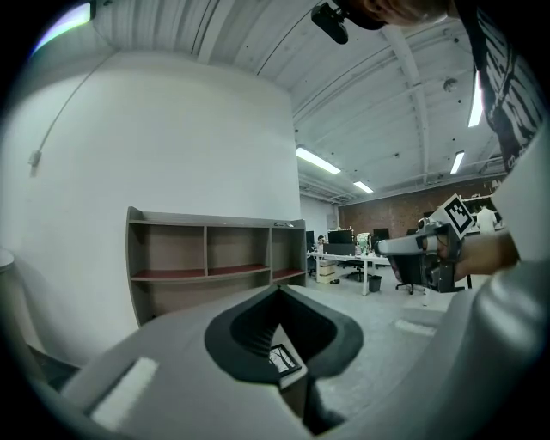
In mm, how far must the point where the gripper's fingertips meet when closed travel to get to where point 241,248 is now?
613

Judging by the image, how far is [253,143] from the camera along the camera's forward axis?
785 millimetres

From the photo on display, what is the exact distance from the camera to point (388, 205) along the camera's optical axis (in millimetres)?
3819

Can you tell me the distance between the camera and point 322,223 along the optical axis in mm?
4668

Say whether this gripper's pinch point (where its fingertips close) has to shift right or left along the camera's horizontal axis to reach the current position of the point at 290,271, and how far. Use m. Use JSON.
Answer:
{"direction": "right", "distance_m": 0.079}

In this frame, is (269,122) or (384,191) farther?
(384,191)

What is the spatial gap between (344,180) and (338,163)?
1011mm

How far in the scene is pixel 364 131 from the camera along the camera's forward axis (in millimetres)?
1654

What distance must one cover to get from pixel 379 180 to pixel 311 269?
3509 mm

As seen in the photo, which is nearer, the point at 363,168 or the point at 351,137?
the point at 351,137

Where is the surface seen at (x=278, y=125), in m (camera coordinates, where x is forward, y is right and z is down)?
(0.934, 0.010, -0.811)

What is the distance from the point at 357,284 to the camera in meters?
2.483

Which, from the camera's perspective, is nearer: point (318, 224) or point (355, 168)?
point (355, 168)

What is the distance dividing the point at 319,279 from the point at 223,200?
3052 millimetres

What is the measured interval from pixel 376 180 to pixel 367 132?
2342mm

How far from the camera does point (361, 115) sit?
1348 mm

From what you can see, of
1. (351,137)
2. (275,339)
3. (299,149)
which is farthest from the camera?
(351,137)

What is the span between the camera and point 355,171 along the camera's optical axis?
9.842 feet

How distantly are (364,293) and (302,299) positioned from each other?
2.788m

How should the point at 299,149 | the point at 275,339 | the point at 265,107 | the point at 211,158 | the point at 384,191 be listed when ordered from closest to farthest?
1. the point at 275,339
2. the point at 211,158
3. the point at 265,107
4. the point at 299,149
5. the point at 384,191

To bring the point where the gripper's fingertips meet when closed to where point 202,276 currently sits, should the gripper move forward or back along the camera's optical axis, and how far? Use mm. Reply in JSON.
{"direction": "forward", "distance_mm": 343}

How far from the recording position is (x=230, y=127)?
0.698m

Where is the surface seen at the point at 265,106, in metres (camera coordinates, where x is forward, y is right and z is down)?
(0.886, -0.092, -0.991)

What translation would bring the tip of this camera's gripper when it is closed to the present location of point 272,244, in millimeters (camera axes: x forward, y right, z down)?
(684, -32, 88)

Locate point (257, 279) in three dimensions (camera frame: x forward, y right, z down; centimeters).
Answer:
(70.9, -11.3, 33.7)

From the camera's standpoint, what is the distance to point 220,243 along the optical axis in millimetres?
621

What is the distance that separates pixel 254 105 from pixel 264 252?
1114 millimetres
